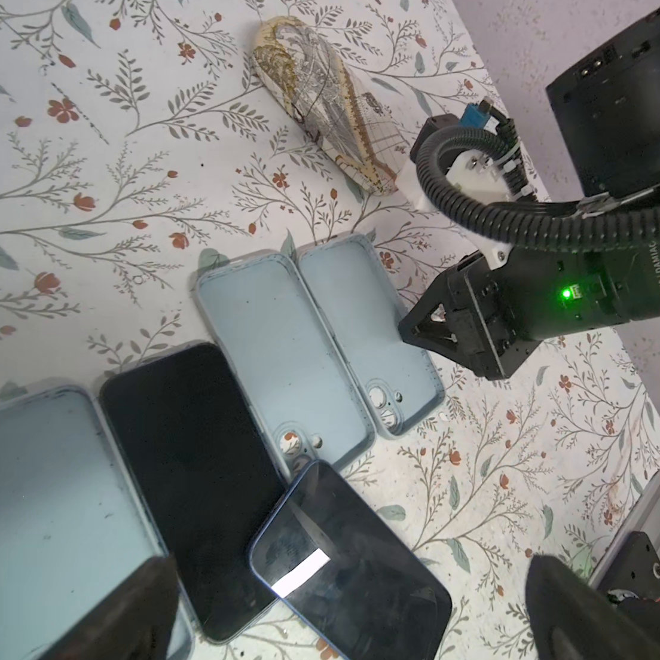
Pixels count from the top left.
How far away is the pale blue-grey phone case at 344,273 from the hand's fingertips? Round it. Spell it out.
Twenty-five centimetres.

